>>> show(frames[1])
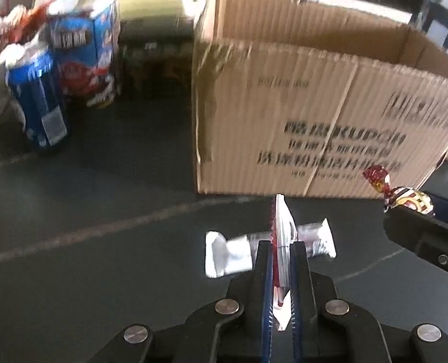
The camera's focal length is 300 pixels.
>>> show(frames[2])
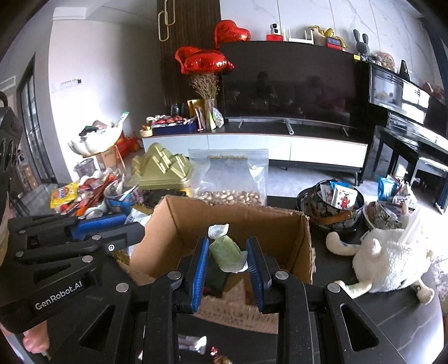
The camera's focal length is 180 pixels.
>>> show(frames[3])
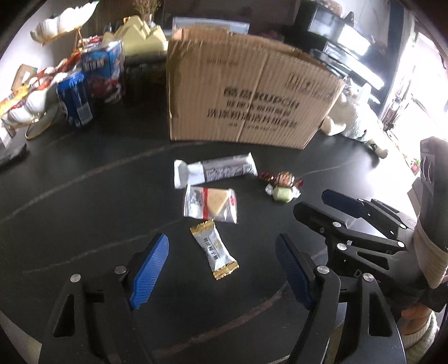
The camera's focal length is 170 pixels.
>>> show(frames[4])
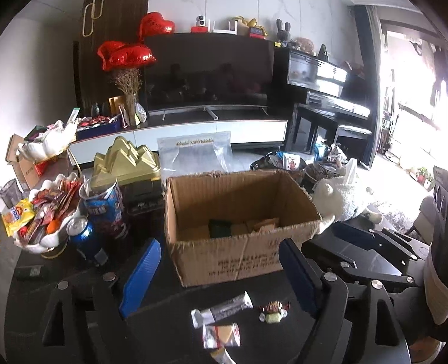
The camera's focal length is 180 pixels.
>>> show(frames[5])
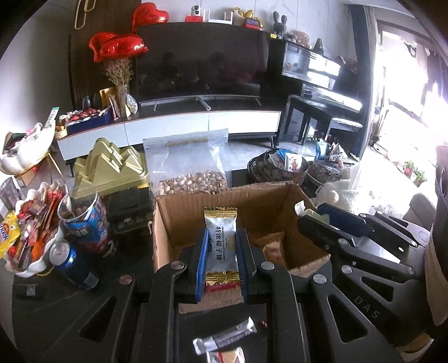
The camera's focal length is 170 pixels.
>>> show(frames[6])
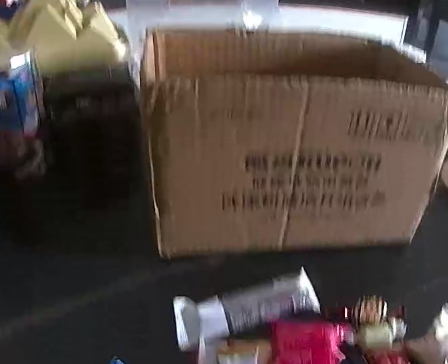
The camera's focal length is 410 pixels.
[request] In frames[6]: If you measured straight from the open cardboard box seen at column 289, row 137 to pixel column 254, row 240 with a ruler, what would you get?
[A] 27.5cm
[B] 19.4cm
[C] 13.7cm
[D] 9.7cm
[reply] D
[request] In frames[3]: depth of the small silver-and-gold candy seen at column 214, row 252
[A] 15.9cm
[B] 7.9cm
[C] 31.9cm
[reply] A
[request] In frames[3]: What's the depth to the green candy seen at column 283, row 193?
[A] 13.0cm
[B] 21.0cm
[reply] B
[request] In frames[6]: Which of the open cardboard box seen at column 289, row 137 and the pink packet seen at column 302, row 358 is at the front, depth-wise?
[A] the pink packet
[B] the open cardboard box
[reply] A
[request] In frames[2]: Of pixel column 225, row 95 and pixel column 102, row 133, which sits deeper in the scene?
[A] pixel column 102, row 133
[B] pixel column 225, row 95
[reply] B
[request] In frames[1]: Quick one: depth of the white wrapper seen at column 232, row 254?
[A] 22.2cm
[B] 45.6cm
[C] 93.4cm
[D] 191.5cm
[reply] A
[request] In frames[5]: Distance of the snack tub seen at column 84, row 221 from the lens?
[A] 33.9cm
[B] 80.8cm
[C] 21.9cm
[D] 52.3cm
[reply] C
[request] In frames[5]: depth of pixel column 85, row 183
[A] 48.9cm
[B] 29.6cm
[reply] B
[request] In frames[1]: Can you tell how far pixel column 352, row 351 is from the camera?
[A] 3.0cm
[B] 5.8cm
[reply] B
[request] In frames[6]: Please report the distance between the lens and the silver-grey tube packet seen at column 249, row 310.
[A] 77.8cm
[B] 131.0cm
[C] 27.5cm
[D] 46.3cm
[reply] C
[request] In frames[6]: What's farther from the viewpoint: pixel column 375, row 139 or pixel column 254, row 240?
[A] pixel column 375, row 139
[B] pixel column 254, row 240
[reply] B
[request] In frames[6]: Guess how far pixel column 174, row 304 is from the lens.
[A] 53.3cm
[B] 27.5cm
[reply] B
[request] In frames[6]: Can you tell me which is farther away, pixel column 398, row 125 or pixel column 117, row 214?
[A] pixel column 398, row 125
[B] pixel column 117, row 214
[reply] B
